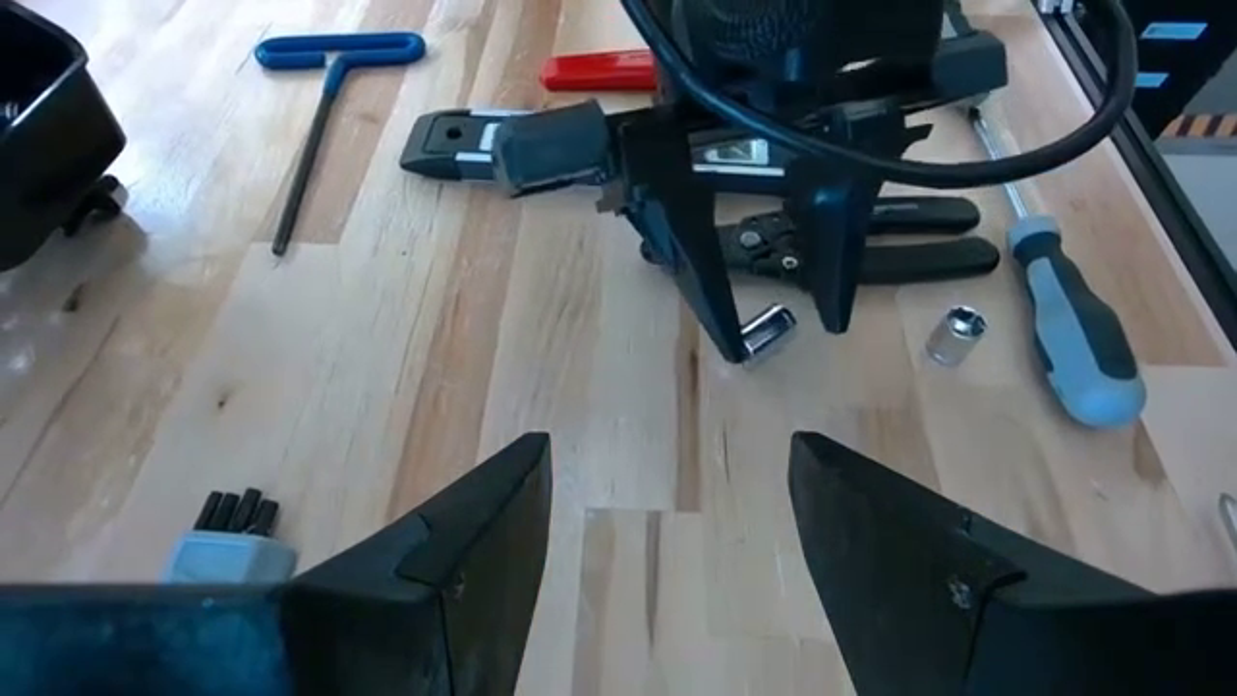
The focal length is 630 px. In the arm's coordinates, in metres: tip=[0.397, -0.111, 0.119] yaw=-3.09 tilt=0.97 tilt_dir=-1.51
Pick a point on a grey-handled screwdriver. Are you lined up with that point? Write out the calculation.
Grey-handled screwdriver: at (1067, 335)
Going straight down, the gripper lands at: (659, 626)
Offset right in the picture ≈ 0.164 m
Offset up in the picture ≈ 0.102 m
Picture right, in the arm's axes = (cos(yaw), sin(yaw)) = (cos(-3.09), sin(-3.09)) = (-0.999, -0.052)
Picture up, in the arm's axes = (-sin(yaw), cos(yaw)) = (0.052, -0.999)
Move = offset right × picture right + offset up × picture up = 0.164 × (-0.999, -0.052) + 0.102 × (0.052, -0.999) = (-0.159, -0.110) m
Goal = tip + move = (0.397, -0.111) + (-0.159, -0.110) = (0.238, -0.221) m
Distance to move = √((-0.159)² + (-0.110)²) = 0.193 m
Lined up (within 0.02 m)? 0.193 ≥ 0.02, so no
